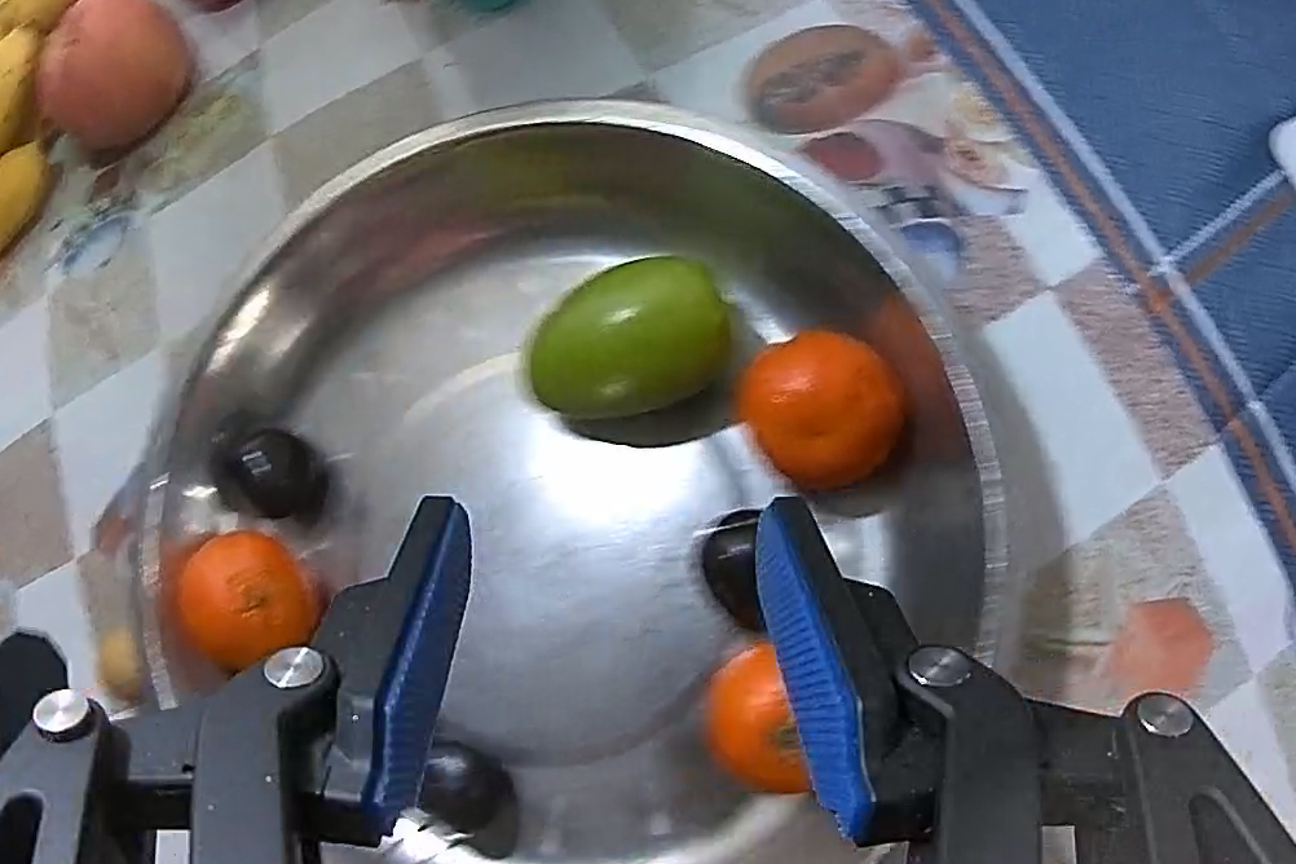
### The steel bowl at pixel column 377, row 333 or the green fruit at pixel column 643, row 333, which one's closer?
The green fruit.

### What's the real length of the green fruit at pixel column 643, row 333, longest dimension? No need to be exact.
5 centimetres.

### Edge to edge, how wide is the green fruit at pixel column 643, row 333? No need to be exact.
4 centimetres.

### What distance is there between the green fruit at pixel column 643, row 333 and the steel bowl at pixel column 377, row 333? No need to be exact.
9 centimetres.

